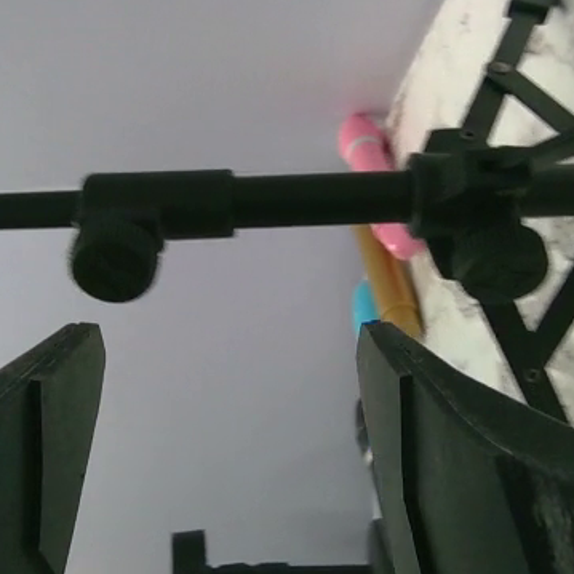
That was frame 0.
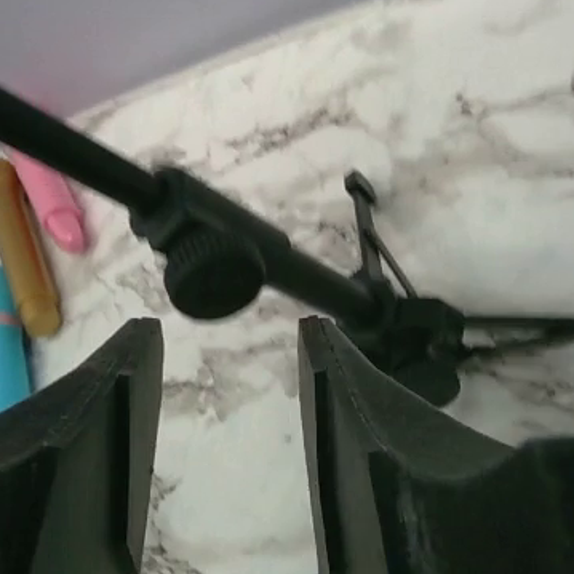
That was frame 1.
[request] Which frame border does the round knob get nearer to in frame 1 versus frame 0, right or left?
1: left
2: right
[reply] 2
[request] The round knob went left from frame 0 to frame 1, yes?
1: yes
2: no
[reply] 2
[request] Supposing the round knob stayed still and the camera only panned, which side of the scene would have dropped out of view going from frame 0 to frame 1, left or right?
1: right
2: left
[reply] 1
